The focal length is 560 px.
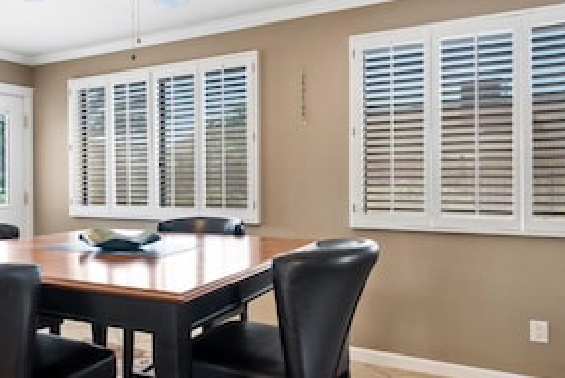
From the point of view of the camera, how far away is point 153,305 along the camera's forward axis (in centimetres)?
142

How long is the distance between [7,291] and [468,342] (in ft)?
9.79

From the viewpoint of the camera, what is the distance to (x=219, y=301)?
1653 mm

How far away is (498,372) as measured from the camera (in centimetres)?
357

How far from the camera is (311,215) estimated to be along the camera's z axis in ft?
13.1

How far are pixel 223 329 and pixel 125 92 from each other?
302 centimetres

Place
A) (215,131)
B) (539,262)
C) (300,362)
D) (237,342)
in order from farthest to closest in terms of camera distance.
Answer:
(215,131) → (539,262) → (237,342) → (300,362)

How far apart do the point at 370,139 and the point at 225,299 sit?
2342 mm

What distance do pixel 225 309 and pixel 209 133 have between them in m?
2.69

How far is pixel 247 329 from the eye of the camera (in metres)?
2.10

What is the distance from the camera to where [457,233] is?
12.0 feet

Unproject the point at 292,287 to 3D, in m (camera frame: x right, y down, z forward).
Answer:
(0.02, 0.27, 1.59)

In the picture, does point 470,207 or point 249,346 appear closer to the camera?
point 249,346

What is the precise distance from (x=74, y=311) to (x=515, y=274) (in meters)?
2.75

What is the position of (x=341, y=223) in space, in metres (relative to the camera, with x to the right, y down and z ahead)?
(0.35, 0.23, 3.90)

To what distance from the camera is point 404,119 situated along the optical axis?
374 centimetres

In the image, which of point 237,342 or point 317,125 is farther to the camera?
point 317,125

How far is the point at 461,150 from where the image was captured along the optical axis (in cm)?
362

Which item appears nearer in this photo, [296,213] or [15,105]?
[296,213]

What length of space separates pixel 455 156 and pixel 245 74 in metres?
1.50

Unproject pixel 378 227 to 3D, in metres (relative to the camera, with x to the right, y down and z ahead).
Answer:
(0.57, 0.25, 3.82)

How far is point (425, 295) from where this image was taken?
3.73 metres

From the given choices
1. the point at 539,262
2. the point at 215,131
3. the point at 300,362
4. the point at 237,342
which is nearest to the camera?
the point at 300,362
